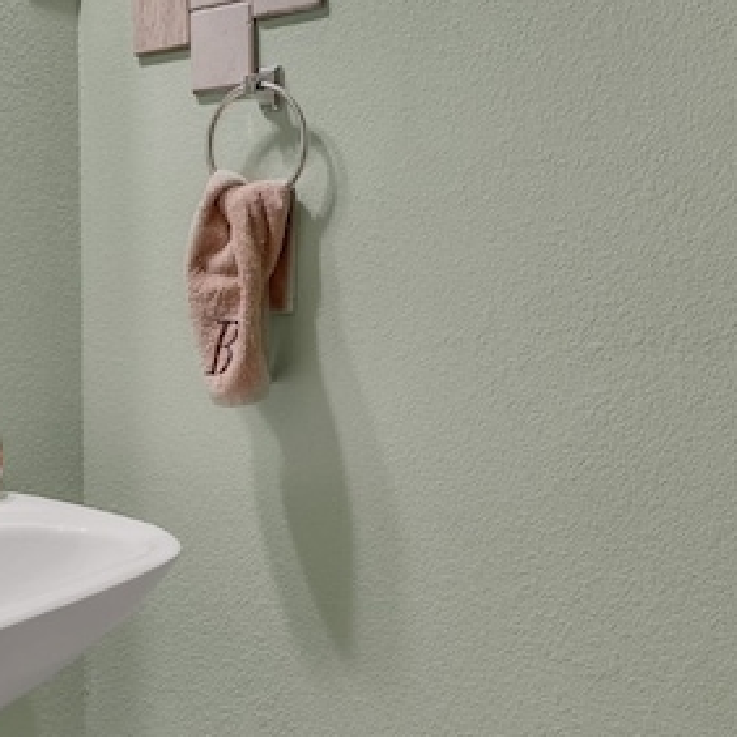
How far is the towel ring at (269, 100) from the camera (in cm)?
128.0
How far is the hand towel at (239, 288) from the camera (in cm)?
124.1
